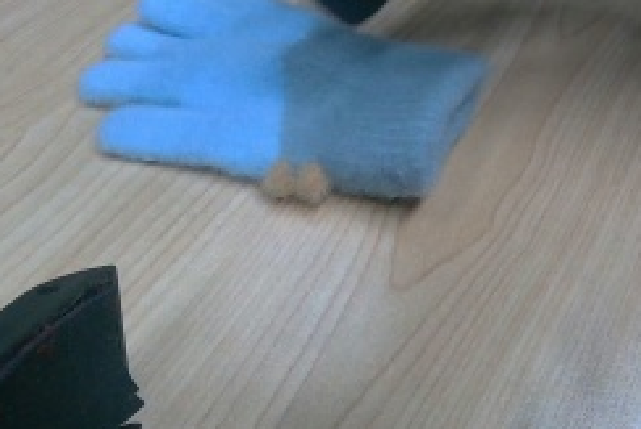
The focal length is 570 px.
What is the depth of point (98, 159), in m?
0.174
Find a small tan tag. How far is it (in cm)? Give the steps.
Position in the image: (285, 185)
Endpoints: (264, 180), (329, 185)
Size in the image = √((329 - 264)² + (185 - 180)²) = 65 px
True size ≈ 1.9 cm
Distance from the camera = focal length × true size / size in the image = 570 × 1.9 / 65 = 16.7 cm
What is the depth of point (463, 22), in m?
0.215
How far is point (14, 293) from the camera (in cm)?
14.6
